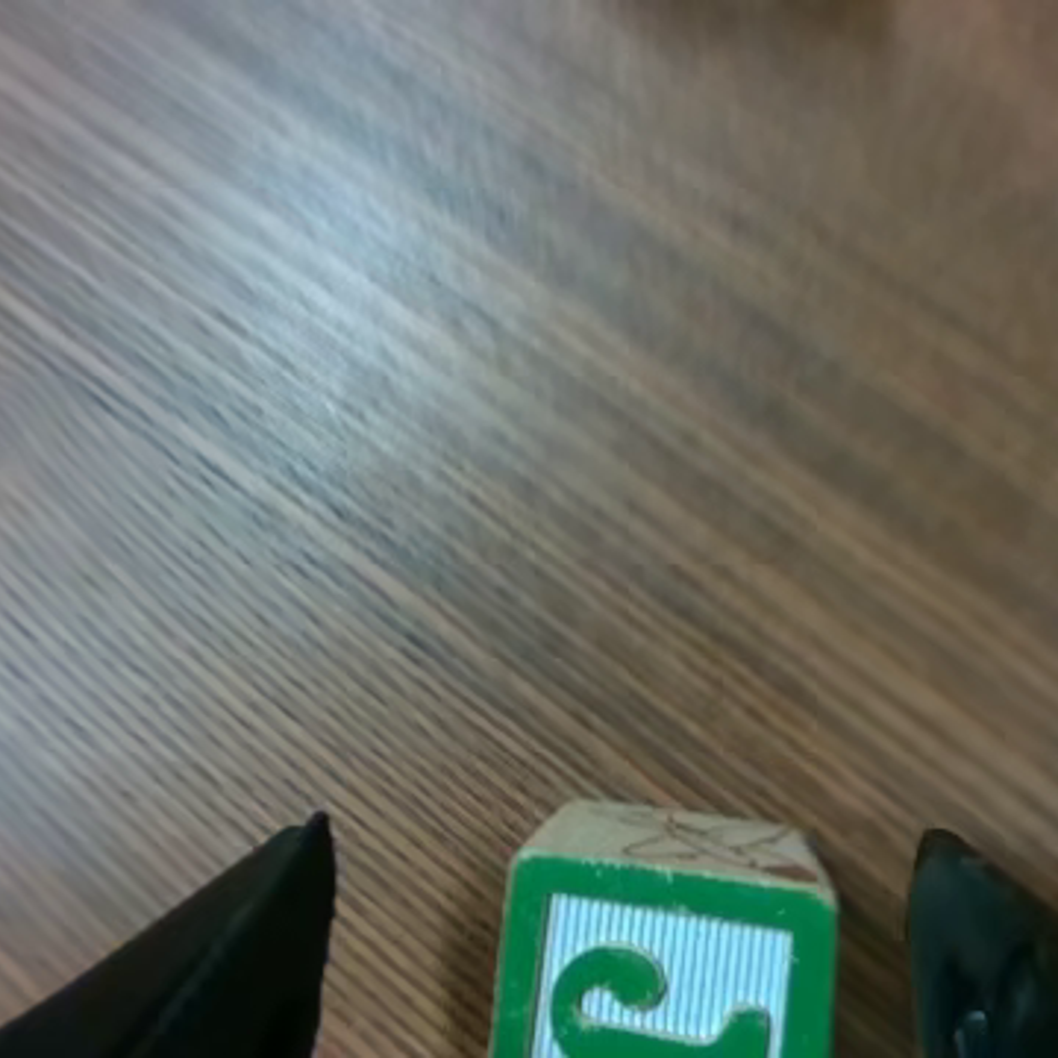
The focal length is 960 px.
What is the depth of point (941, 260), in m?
0.123
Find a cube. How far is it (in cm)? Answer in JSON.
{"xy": [671, 906], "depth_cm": 8.7}
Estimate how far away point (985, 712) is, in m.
0.115
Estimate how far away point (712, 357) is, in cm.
12.4
